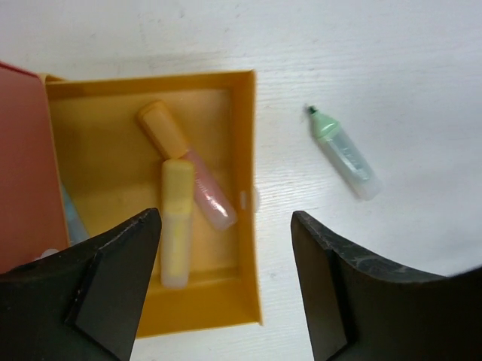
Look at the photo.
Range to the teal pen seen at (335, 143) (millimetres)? approx. 262 mm
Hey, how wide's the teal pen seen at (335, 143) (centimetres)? approx. 2.4 cm
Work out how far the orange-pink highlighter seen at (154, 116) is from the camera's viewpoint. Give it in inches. approx. 8.6 in
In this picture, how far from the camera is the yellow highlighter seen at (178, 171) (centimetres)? approx. 21.6 cm
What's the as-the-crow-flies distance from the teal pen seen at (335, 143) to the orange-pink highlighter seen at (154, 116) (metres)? approx. 0.155 m
